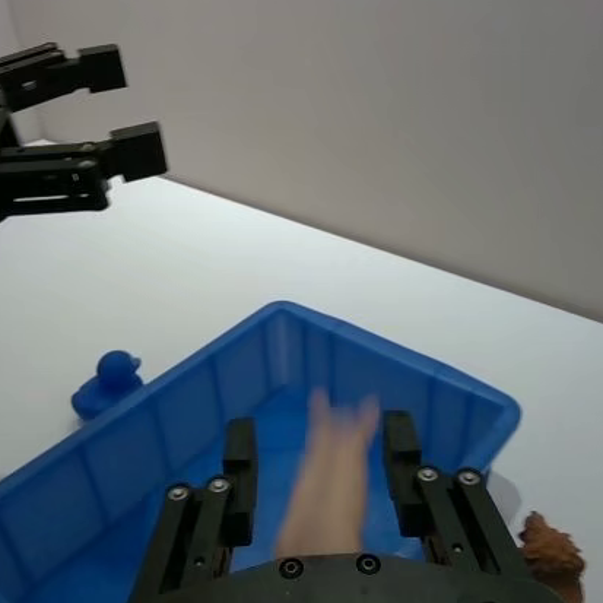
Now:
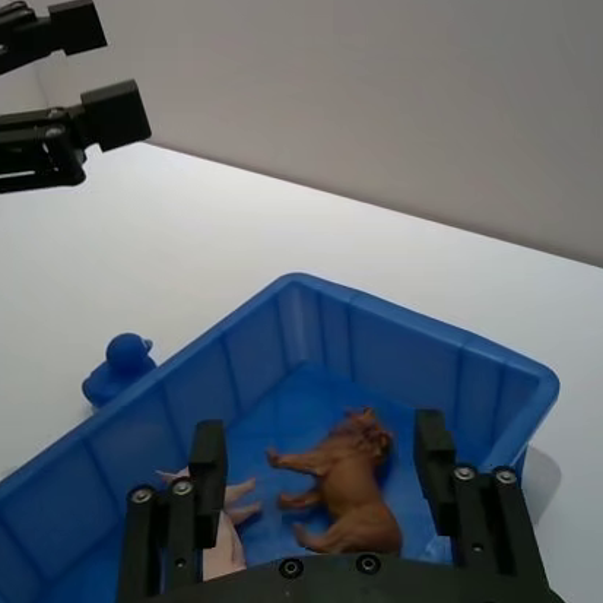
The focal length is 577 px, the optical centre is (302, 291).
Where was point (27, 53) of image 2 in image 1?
[53, 89]
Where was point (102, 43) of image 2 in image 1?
[122, 84]
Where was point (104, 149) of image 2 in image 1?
[127, 180]
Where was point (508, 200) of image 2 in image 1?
[482, 244]
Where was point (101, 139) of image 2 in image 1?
[125, 171]
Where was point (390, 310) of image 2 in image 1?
[370, 339]
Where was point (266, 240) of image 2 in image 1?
[253, 269]
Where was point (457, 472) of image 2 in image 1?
[421, 473]
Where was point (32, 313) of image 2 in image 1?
[23, 328]
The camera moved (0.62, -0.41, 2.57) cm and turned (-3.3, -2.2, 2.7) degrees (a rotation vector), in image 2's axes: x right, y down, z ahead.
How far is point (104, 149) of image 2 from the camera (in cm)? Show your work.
In image 1: (127, 180)
Lens distortion: small
Without the rotation = (127, 180) rotated by (3.3, 2.2, -2.7) degrees = (143, 154)
Disparity in x = 143 - 104 = 39 px
Pixels from centre = 143 - 302 = -159 px
Depth = (focal length * move right - pixels from centre * move ahead) / disparity = (577 * 0.62 - (-159) * 2.57) / 39 = (357.74 - (-408.63)) / 39 = 766.37 / 39 = 19.7 cm
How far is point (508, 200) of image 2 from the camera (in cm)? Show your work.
In image 1: (482, 244)
Lens distortion: small
Without the rotation = (482, 244) rotated by (3.3, 2.2, -2.7) degrees = (505, 200)
Disparity in x = 505 - 508 = -3 px, too small to triangulate
Depth by eye: about 49.9 cm
